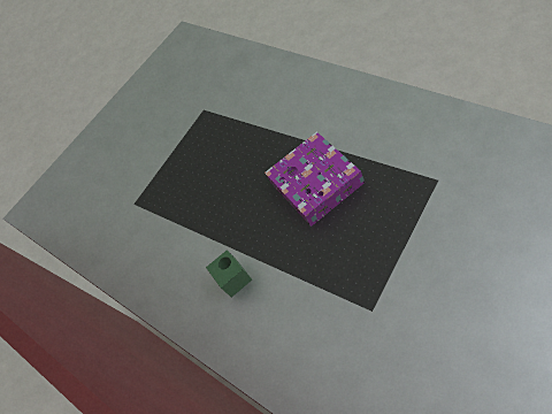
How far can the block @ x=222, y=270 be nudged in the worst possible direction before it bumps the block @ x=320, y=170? 16.8 cm
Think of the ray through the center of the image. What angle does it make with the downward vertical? 37 deg
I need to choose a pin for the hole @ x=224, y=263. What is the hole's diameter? 2.9 cm
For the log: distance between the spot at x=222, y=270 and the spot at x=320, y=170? 29.9 cm
